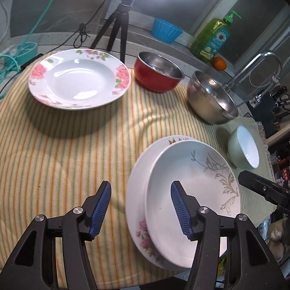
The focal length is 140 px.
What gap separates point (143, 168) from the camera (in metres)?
0.160

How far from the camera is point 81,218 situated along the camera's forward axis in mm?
68

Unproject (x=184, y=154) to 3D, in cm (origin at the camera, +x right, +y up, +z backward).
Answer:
(5.8, -1.4, -19.6)

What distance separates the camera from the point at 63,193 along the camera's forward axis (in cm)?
13.2

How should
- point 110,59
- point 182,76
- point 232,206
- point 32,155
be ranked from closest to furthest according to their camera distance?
1. point 32,155
2. point 232,206
3. point 110,59
4. point 182,76

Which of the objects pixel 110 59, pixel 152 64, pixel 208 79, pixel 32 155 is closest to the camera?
pixel 32 155

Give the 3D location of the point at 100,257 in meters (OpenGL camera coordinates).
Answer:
(-0.052, -0.130, -0.114)

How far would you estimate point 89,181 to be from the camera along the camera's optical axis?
0.151 m

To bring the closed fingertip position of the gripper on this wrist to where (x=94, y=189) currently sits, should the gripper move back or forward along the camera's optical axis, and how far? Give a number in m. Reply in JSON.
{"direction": "forward", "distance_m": 0.019}

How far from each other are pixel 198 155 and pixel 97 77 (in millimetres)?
232

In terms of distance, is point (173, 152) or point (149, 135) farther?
point (149, 135)

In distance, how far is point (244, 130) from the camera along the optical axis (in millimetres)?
282

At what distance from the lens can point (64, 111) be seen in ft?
0.570

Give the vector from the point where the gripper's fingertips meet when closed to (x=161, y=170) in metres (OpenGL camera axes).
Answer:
(0.024, 0.006, -0.038)

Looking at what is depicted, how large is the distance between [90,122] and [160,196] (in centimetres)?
14.0

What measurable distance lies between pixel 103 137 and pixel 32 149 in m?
0.103

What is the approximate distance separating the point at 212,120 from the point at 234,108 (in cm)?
9.4

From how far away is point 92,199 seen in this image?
85mm

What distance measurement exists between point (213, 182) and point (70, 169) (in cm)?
21.9

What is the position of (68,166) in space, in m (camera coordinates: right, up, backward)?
(-0.094, -0.027, -0.149)

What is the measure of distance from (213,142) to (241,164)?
0.085 m

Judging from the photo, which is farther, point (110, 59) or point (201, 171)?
point (110, 59)

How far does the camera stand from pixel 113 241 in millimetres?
129

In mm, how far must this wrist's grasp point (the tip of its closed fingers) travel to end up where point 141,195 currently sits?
23

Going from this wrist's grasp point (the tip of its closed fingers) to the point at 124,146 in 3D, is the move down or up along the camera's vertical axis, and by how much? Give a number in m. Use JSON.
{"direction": "up", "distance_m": 0.035}

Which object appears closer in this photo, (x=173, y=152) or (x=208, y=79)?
(x=173, y=152)

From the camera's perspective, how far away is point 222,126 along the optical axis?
0.344 m
